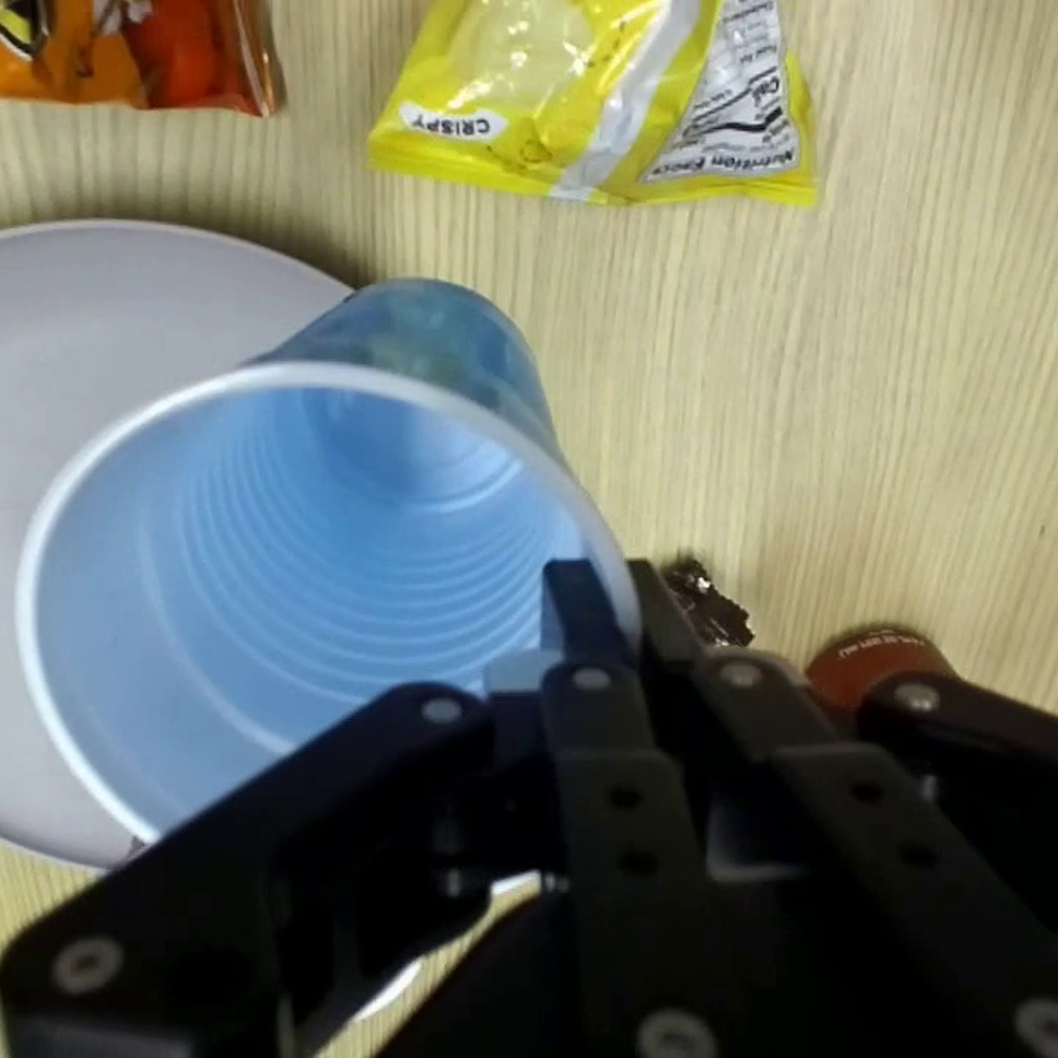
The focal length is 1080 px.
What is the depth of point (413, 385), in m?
0.136
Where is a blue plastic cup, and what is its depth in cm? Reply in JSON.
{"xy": [299, 534], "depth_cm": 23.4}
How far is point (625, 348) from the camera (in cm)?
35.0
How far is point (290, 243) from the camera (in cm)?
33.3
